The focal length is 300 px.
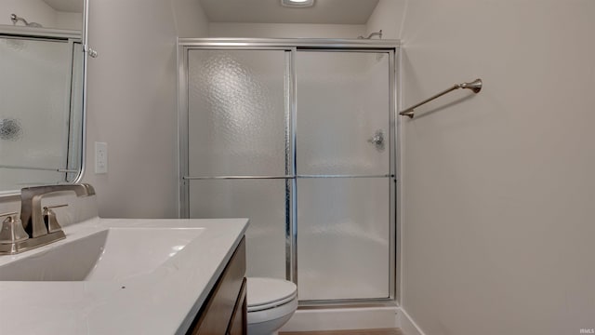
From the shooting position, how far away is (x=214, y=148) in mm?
1950

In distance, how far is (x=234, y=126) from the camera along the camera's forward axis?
1.95 meters

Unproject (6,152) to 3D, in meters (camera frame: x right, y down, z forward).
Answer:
(-0.72, -0.04, 0.73)

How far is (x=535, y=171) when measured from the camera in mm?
882

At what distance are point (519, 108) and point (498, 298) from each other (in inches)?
25.8

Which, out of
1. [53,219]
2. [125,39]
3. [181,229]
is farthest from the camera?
[125,39]

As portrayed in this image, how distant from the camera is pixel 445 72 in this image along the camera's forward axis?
1359 mm

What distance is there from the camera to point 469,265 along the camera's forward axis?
121cm

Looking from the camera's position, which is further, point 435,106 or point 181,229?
point 435,106

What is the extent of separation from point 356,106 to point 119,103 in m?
1.40

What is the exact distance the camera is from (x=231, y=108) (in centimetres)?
195

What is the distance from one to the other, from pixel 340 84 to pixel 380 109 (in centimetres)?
32

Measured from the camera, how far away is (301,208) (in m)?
2.00

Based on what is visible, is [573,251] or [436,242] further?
[436,242]

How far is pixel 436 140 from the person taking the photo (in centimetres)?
146

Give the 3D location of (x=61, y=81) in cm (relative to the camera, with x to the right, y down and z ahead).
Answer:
(-73, -27, 92)

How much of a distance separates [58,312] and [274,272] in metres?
1.69

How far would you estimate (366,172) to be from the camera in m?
2.01

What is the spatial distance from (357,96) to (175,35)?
1.24m

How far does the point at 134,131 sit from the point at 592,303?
167 centimetres

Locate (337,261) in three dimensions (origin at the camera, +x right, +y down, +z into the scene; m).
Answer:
(0.27, 0.64, 2.02)

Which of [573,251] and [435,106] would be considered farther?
[435,106]

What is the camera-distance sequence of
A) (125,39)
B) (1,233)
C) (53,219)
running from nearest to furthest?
(1,233) < (53,219) < (125,39)
